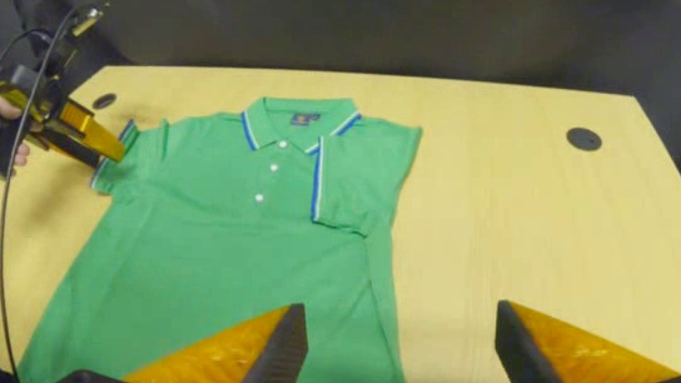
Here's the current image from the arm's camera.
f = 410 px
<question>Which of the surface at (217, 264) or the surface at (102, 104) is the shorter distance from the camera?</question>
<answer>the surface at (217, 264)</answer>
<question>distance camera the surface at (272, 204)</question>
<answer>approximately 45.8 centimeters</answer>
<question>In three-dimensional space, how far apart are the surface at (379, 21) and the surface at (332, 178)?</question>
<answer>approximately 30.9 centimeters</answer>
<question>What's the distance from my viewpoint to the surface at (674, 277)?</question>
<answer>approximately 30.8 centimeters</answer>
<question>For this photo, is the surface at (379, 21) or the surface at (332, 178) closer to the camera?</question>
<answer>the surface at (332, 178)</answer>
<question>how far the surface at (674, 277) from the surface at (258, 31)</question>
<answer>approximately 73.8 centimeters</answer>
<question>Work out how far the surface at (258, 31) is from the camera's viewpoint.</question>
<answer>approximately 64.6 centimeters</answer>
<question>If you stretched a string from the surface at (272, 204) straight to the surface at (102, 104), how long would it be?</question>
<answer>approximately 49.8 centimeters</answer>
